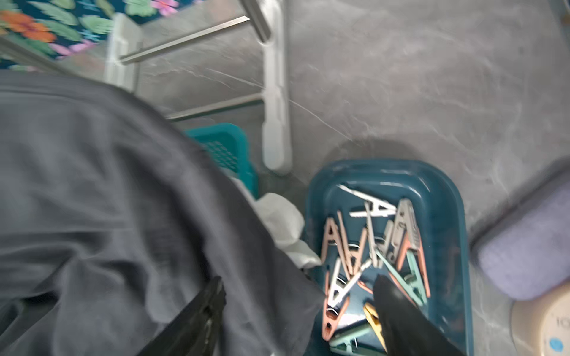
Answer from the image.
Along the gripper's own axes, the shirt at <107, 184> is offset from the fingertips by 12.0 centimeters left, 2.5 centimeters up and 4.7 centimeters forward.
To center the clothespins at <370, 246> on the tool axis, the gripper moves 9.8 centimeters right and 11.0 centimeters down.
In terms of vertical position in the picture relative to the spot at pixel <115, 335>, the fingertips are further up.
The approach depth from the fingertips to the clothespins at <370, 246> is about 13.5 centimeters.
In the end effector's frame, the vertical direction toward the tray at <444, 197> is down.
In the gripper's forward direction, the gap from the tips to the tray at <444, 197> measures 12.6 centimeters.
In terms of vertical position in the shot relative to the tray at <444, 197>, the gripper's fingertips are further down.
